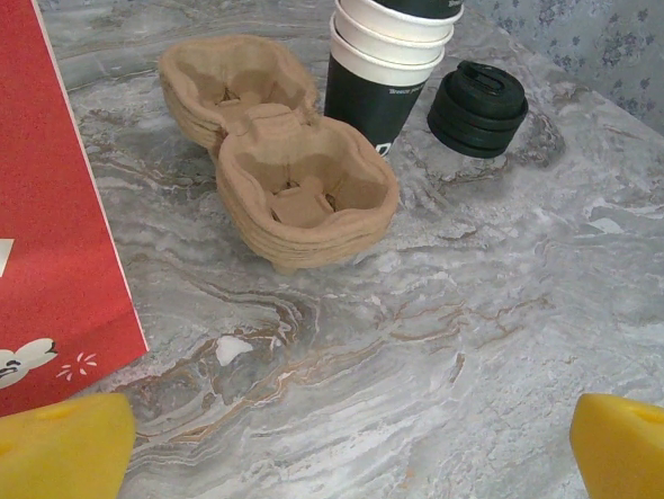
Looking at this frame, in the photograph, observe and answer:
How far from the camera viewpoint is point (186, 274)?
0.300 m

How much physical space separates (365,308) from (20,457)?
25.3cm

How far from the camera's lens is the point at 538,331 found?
1.062 feet

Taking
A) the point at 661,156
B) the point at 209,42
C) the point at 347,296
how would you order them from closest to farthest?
1. the point at 347,296
2. the point at 209,42
3. the point at 661,156

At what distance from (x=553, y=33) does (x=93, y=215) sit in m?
0.725

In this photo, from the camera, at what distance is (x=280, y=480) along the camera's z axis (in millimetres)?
235

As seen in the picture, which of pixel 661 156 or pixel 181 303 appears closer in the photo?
pixel 181 303

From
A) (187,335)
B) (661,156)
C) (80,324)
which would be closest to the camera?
(80,324)

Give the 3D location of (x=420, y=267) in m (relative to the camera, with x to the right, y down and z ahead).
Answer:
(0.068, 0.014, 0.340)

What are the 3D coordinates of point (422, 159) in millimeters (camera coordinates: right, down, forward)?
(87, -86, 420)

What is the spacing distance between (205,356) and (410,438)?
5.21 inches

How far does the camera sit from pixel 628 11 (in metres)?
0.577

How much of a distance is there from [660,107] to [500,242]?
424 millimetres

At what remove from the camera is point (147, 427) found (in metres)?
0.239

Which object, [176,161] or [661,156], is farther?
[661,156]

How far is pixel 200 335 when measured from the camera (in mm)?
276

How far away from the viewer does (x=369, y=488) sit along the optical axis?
0.240 meters

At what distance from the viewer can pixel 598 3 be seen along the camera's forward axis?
1.971 ft

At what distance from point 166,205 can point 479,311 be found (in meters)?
0.247

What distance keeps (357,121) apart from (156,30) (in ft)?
0.884

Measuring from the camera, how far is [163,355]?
0.867ft

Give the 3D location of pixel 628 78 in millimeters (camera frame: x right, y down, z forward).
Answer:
(419, -242, 606)

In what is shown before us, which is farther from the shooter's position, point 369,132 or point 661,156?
point 661,156
